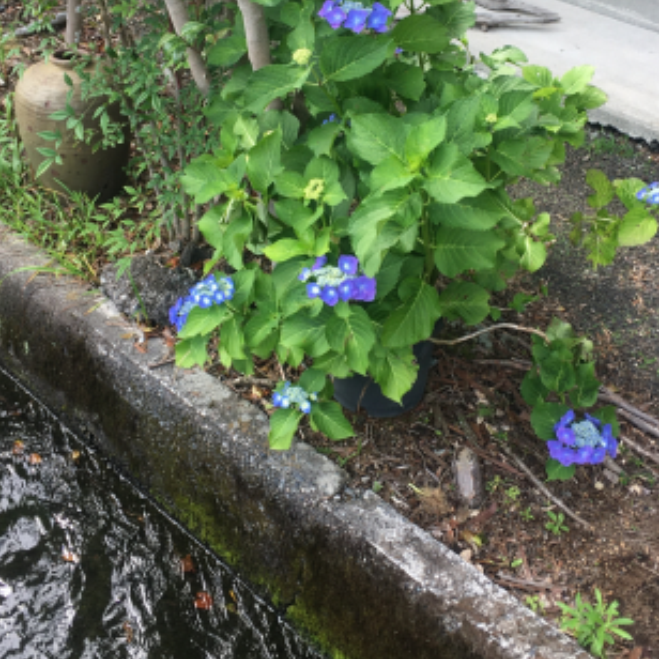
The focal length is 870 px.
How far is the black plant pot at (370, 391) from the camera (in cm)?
242.0
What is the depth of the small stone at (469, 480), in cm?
229.7
